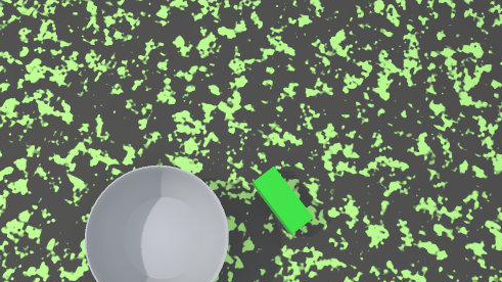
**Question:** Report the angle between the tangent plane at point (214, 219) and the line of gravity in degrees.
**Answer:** around 32°

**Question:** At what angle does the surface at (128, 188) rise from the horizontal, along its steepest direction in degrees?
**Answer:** around 62°

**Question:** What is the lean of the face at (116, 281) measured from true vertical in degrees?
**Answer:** around 27°

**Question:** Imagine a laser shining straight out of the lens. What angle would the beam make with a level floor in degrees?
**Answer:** around 78°

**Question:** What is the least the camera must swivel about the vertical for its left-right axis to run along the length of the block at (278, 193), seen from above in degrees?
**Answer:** around 53°

